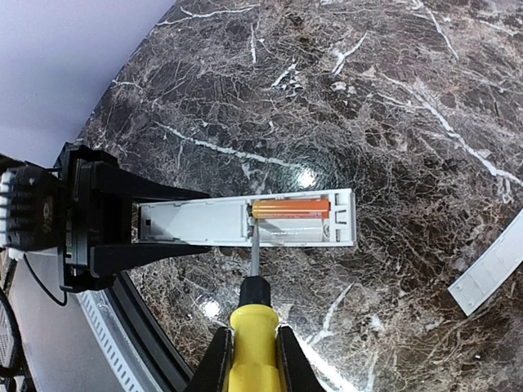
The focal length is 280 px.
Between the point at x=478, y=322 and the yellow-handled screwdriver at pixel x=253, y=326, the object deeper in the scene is the point at x=478, y=322.
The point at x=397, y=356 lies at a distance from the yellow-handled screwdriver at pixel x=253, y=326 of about 160mm.
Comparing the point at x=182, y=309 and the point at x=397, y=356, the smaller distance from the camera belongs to the point at x=397, y=356.
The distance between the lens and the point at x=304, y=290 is 227mm.
